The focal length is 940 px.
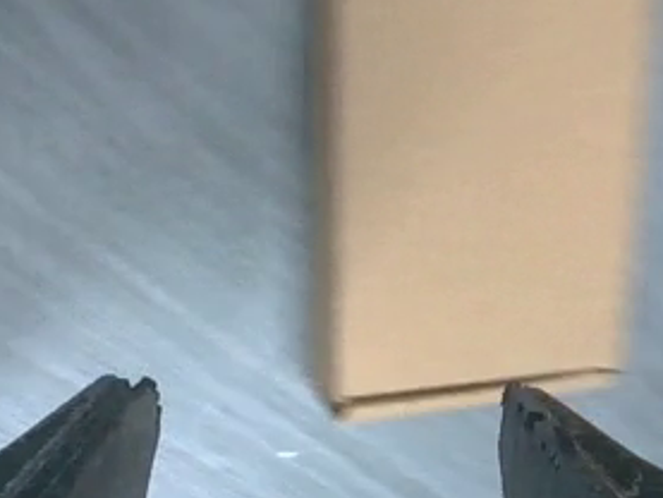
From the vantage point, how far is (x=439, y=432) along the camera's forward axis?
282 millimetres

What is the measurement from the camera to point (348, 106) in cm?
22.1

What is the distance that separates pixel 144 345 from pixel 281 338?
37 mm

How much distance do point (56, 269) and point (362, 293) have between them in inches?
2.99

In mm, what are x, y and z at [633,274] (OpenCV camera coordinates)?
(94, 8, 292)

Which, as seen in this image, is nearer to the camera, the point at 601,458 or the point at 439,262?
the point at 601,458

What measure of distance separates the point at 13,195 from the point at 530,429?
0.147m

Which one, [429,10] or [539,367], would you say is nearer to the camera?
[429,10]

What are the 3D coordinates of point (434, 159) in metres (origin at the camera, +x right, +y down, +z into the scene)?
(0.025, -0.022, 0.231)

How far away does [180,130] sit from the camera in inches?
9.25

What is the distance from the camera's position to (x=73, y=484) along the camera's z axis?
106 mm

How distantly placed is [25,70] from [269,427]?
4.49 inches

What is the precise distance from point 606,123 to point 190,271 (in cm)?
11.4

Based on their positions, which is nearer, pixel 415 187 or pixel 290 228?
pixel 415 187

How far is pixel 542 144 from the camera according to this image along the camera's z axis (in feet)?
0.784

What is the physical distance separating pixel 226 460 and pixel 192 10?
0.121 meters

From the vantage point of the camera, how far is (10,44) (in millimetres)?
218

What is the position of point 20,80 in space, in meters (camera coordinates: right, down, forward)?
(-0.072, -0.039, 0.220)

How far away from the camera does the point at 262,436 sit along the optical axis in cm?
26.3

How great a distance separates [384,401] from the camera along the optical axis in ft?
0.801

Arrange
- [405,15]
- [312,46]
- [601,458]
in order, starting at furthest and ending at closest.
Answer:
[312,46]
[405,15]
[601,458]

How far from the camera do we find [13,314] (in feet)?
0.762

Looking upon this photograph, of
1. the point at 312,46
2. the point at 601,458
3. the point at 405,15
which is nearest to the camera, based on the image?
the point at 601,458
